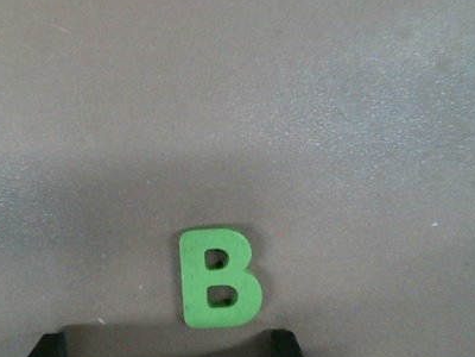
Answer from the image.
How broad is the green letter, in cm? approximately 2.2 centimetres
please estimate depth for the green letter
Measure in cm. approximately 14.8 centimetres
